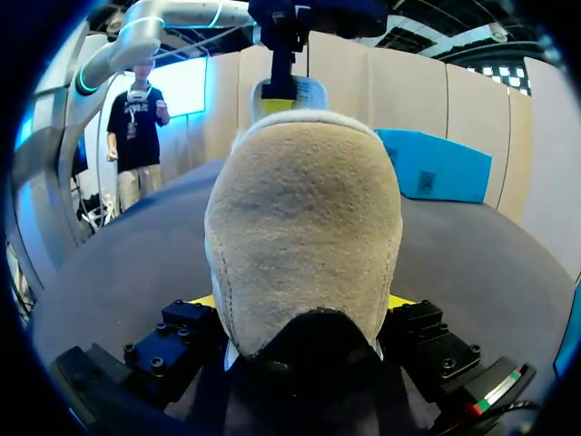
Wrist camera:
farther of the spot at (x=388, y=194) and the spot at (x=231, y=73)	The spot at (x=231, y=73).
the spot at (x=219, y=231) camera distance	62 mm.
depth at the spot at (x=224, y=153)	1818 mm.
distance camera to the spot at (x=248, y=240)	59 mm.
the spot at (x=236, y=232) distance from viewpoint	60 mm.
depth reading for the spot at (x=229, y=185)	61 mm.
